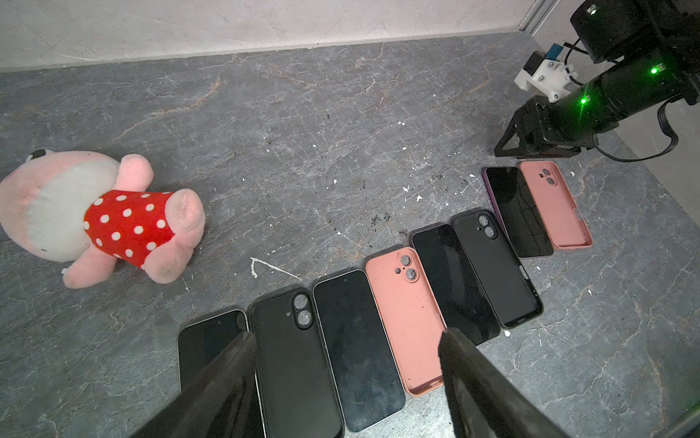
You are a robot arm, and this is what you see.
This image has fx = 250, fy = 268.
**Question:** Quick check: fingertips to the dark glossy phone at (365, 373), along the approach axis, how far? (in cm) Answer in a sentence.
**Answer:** It's 10.5 cm.

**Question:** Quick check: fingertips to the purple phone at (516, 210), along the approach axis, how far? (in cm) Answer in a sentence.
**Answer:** It's 28.9 cm.

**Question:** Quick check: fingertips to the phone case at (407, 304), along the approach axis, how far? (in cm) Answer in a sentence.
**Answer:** It's 16.4 cm.

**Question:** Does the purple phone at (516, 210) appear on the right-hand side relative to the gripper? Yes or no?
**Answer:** Yes

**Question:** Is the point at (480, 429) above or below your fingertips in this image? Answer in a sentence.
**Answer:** In the image, the point at (480, 429) is below the fingertips.

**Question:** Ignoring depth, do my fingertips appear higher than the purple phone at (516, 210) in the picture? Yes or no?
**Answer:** No.

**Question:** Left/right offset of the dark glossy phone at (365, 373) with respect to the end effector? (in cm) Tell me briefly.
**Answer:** Just about 1.8 cm to the right.

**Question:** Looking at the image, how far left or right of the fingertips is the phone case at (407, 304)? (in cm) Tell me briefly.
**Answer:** Maybe 7.3 cm to the right.

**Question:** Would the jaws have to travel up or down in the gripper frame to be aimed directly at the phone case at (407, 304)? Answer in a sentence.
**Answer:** For pointing at the phone case at (407, 304), the required vertical shift in the tool frame is down.

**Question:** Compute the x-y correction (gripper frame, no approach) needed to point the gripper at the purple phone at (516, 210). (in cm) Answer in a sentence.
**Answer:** Move 27.0 cm to the right and 9.2 cm down.

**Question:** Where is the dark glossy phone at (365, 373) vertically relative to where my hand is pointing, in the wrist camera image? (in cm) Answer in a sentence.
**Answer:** Move 18.9 cm down.

